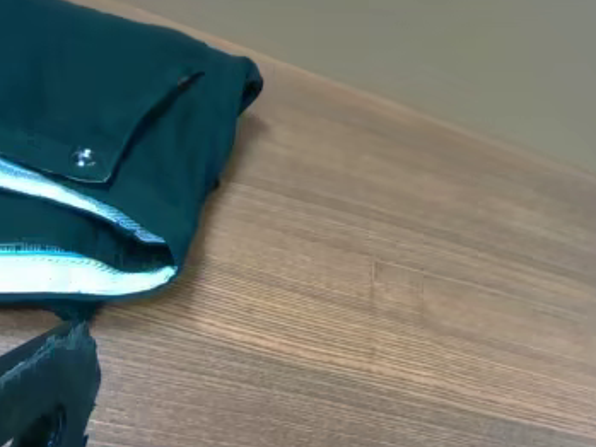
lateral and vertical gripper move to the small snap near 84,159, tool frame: 0.154 m left / 0.062 m down.
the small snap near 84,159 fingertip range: 0.256 m.
